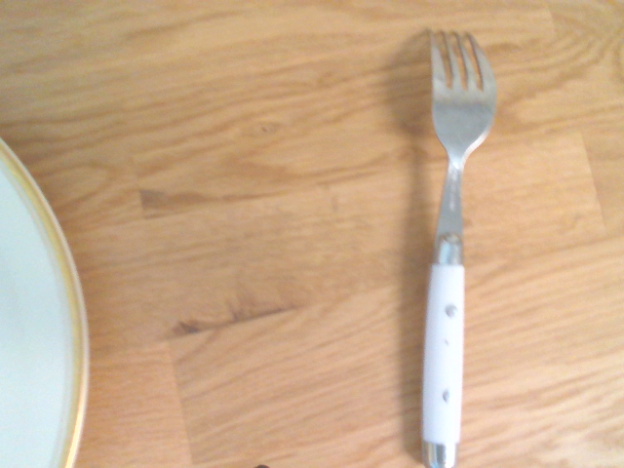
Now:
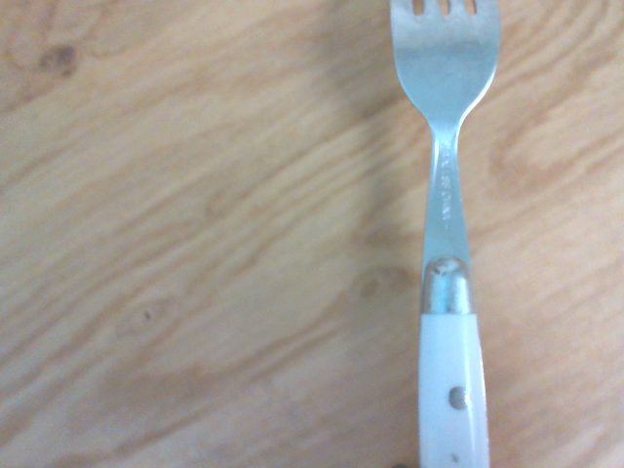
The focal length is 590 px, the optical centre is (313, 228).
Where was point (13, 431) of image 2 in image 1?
[159, 165]
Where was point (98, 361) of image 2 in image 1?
[226, 142]
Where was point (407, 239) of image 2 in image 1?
[433, 136]
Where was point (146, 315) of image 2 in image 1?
[263, 129]
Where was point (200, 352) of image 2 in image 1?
[291, 158]
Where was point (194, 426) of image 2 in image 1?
[276, 199]
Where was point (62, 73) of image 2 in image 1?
out of view
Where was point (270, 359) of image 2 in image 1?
[332, 176]
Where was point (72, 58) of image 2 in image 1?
out of view
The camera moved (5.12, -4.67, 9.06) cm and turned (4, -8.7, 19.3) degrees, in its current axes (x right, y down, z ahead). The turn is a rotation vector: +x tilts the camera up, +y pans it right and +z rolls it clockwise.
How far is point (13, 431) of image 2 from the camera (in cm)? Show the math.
Match in image 1: (159, 165)
Lens distortion: small
With the camera's turn undone = (159, 165) rotated by (-4, 8.7, -19.3) degrees = (245, 245)
Shift in x = 245 - 13 = 232 px
Pixels from centre = 245 - 313 = -68 px
Depth = (focal length * move right - pixels from centre * move ahead) / shift = (590 * 5.12 - (-68) * 9.06) / 232 = (3020.8 - (-616.08)) / 232 = 3636.88 / 232 = 15.7 cm
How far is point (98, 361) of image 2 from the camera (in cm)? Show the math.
Match in image 1: (226, 142)
Lens distortion: small
With the camera's turn undone = (226, 142) rotated by (-4, 8.7, -19.3) degrees = (299, 202)
Shift in x = 299 - 98 = 201 px
Pixels from centre = 299 - 313 = -14 px
Depth = (focal length * move right - pixels from centre * move ahead) / shift = (590 * 5.12 - (-14) * 9.06) / 201 = (3020.8 - (-126.84)) / 201 = 3147.64 / 201 = 15.7 cm
